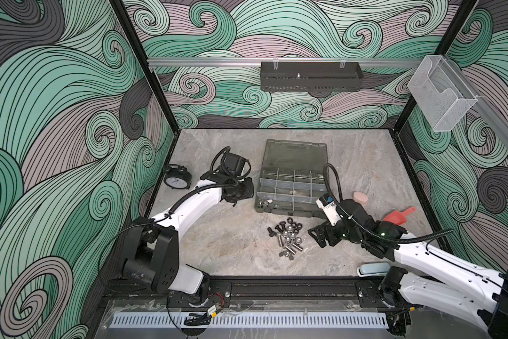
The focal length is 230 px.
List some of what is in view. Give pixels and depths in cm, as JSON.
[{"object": "pale blue rectangular case", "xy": [367, 269], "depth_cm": 76.3}, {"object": "black alarm clock", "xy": [177, 177], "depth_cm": 93.8}, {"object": "white slotted cable duct", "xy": [354, 319], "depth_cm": 71.3}]
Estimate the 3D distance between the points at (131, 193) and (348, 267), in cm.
85.5
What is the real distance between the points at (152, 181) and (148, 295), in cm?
46.9
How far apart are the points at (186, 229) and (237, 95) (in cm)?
75.9
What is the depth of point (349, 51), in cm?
95.5
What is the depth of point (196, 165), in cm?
108.4
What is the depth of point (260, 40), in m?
0.920
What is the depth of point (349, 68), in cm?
96.9
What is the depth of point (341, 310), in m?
0.725
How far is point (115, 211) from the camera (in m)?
0.817
